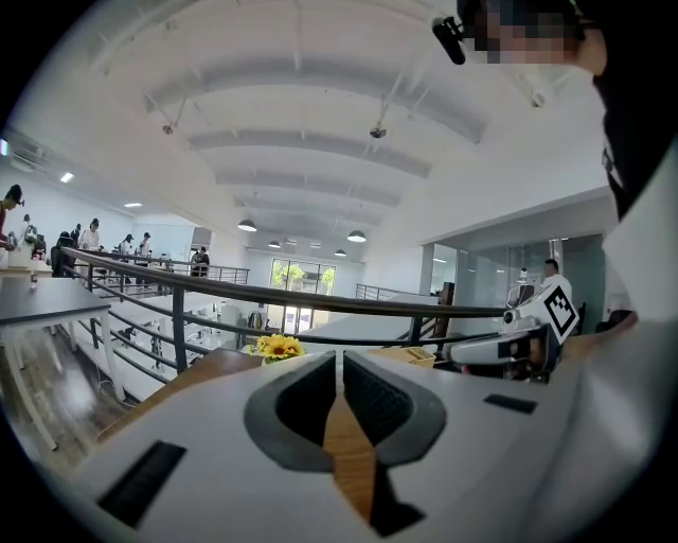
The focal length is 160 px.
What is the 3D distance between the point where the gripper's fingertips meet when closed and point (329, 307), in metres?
0.73

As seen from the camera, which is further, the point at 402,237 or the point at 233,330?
the point at 402,237

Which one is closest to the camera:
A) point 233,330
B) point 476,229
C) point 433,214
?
point 233,330

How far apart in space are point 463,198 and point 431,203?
96.5cm

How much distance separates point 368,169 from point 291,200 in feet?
9.86

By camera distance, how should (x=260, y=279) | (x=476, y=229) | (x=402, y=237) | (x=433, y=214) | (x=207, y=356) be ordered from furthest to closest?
(x=260, y=279) > (x=402, y=237) > (x=433, y=214) > (x=476, y=229) > (x=207, y=356)

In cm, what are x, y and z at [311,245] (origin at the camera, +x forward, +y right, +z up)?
(688.9, -132.3, 126.3)

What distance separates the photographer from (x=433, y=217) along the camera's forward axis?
10.605 feet

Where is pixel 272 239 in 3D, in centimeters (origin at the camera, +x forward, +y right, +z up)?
(677.7, -312.0, 158.1)

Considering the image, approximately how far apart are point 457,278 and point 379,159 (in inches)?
147.26

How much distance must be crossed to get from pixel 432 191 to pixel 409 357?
155.75 inches

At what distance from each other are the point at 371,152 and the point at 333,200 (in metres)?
2.35

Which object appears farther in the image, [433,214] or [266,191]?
[266,191]

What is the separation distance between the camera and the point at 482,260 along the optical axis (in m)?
3.74

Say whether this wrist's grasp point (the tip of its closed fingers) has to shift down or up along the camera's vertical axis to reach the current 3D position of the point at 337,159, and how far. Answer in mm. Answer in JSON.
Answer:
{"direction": "up", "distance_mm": 2876}

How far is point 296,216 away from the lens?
6319 mm

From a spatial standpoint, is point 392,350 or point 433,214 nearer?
point 392,350

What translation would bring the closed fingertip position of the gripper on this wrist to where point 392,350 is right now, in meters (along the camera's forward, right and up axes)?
(0.534, 0.212, -0.281)

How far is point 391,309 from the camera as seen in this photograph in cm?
86.8

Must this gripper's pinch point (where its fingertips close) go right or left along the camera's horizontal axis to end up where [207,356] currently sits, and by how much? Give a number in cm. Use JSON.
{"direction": "left", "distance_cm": 57.2}

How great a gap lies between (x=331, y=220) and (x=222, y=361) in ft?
21.19

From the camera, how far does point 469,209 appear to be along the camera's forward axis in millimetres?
2239

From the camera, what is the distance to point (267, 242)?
22.057ft

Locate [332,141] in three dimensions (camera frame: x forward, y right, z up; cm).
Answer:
(291.0, -21.8, 291.2)

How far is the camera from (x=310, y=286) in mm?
6647

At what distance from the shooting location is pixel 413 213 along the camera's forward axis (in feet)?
13.22

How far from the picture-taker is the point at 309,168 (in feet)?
12.54
